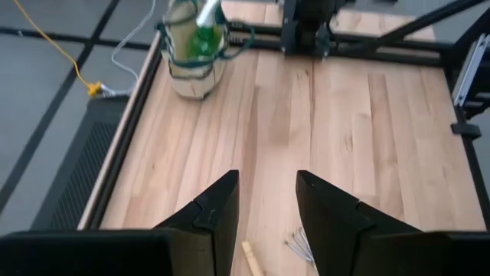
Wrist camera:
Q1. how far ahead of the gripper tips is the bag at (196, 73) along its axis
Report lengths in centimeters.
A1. Around 39.9 centimeters forward.

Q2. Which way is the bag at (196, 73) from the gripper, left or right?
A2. Left, that's it.

